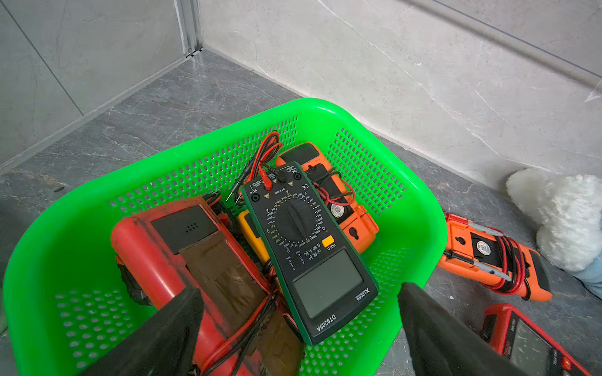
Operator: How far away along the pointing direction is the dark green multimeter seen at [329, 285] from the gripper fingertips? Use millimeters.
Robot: 78
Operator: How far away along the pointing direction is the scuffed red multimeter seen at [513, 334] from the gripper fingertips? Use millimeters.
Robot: 78
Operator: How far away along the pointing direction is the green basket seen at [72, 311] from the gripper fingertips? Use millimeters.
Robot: 38
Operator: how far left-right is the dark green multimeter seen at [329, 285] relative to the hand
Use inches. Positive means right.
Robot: +1.1
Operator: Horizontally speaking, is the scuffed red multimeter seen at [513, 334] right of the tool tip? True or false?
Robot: true
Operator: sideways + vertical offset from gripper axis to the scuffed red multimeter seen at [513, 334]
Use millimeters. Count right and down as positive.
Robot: +244, +171
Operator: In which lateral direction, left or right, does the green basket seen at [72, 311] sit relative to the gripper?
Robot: left
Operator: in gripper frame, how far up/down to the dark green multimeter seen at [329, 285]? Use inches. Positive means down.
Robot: +3.6
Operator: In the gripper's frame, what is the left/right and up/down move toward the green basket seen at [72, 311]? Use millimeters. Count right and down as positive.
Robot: -174, +68
